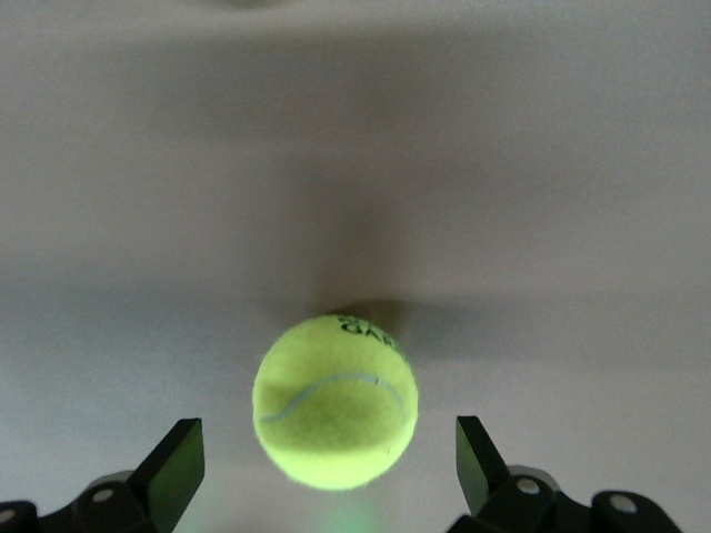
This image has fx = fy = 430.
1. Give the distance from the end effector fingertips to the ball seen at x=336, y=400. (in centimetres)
2.4 cm
